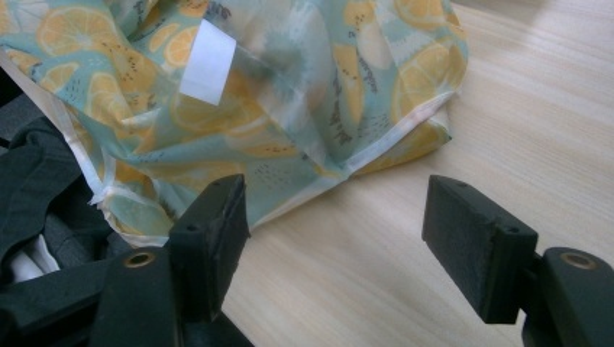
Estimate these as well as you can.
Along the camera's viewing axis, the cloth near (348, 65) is 16.0 centimeters out.
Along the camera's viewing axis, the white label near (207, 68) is 8.7 centimeters out.
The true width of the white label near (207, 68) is 1.1 centimeters.
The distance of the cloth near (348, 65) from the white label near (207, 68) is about 9.1 centimeters.
